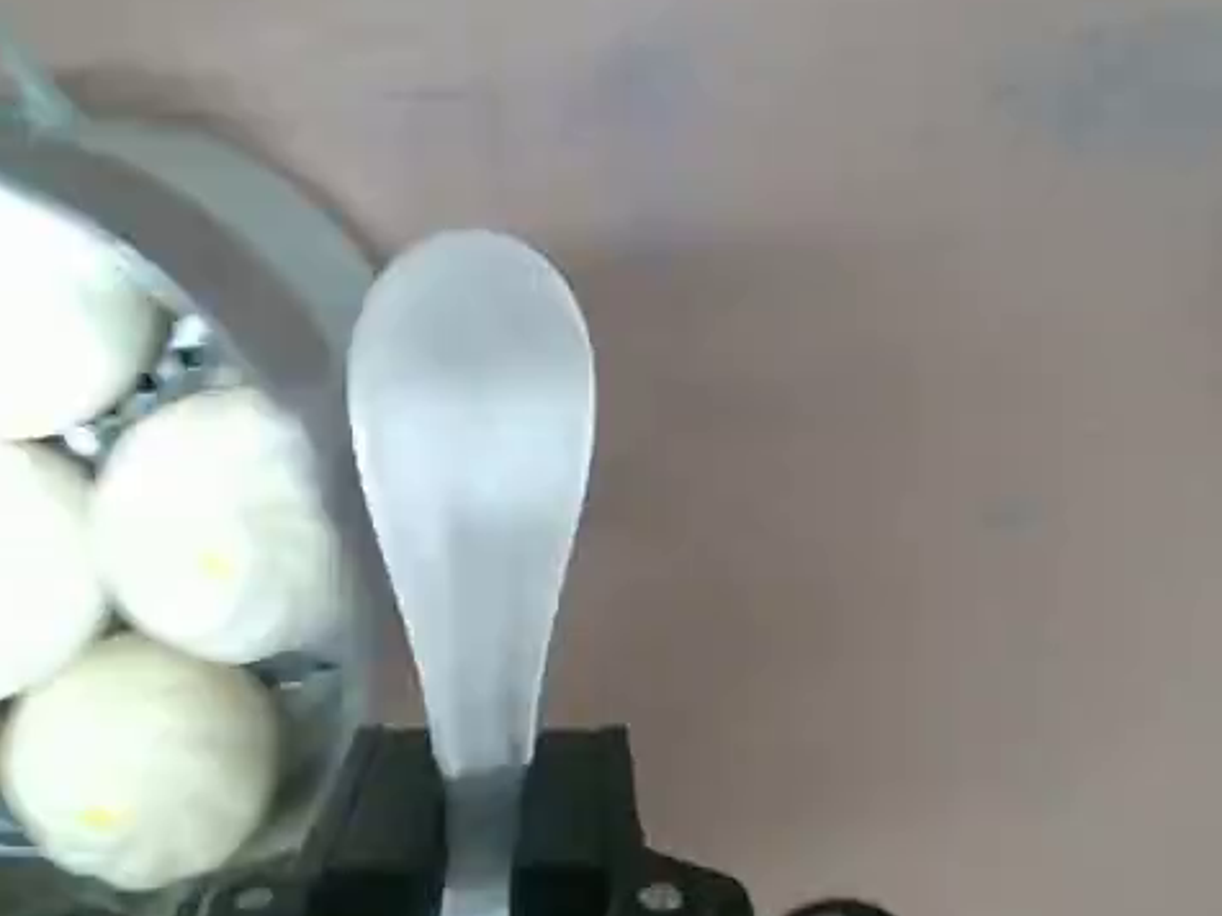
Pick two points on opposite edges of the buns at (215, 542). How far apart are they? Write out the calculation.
Real size ≈ 7.4 cm
Opposite edges: (176, 401), (248, 662)
Apparent size = √((248 − 176)² + (662 − 401)²) = 271 px
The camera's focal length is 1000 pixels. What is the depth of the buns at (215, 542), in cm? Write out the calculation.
Depth = focal length × real size ÷ apparent size = 1000 × 7.4 ÷ 271 = 27.3 cm
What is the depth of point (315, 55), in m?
0.389
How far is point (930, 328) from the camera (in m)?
0.437
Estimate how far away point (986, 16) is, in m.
0.399
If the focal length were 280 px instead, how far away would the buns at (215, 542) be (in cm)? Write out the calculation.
Depth = focal length × real size ÷ apparent size = 280 × 7.4 ÷ 271 = 7.6 cm
